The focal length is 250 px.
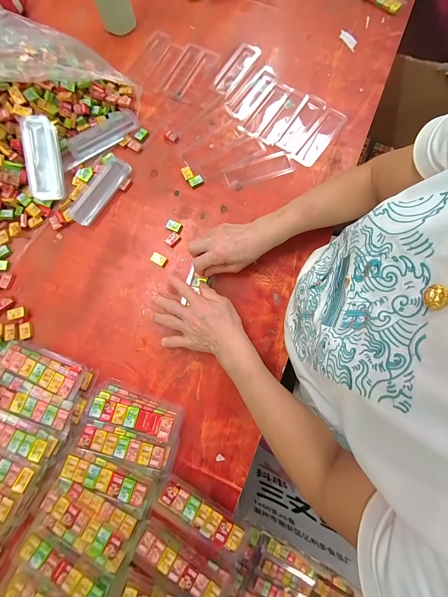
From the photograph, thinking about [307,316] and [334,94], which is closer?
[307,316]

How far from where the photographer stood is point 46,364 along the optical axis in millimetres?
402

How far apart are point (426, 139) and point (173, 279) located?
38.0 cm

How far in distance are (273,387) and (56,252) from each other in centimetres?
43.5

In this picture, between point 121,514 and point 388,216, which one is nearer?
point 388,216

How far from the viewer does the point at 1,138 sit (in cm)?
42.7

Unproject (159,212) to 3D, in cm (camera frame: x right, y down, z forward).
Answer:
(-11.8, -16.6, 44.8)

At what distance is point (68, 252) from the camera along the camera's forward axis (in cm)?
45.1

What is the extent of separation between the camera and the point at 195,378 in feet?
1.36

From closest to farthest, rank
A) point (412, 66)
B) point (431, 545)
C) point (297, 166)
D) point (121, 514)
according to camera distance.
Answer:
point (431, 545) < point (121, 514) < point (297, 166) < point (412, 66)

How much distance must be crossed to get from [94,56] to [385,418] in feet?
2.43

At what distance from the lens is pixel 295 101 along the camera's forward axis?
446 mm

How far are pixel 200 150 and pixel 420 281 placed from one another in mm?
434

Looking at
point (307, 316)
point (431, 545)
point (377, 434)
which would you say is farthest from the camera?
point (307, 316)

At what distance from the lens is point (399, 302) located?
202 mm

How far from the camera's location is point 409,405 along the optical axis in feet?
0.56

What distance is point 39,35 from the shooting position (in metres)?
0.41

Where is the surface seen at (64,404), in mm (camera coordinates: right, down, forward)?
(-231, 148, 393)

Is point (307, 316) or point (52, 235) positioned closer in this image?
point (307, 316)

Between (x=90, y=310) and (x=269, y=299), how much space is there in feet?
1.00

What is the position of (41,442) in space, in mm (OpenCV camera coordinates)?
(-257, 198, 390)

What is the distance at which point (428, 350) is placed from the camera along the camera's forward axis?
171 millimetres

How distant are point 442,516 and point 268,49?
71.9cm
